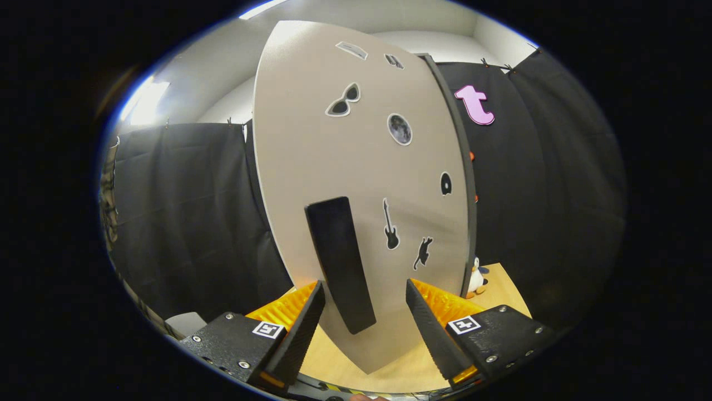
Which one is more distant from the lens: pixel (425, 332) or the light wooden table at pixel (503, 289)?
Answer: Looks like the light wooden table at pixel (503, 289).
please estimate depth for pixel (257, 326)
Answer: About 6.3 centimeters from the camera.
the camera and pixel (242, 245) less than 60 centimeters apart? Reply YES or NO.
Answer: NO.
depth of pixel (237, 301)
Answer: About 83.6 centimeters.
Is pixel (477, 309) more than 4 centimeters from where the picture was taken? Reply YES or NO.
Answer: YES.
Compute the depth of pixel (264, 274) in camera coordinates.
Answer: Its depth is about 104.2 centimeters.
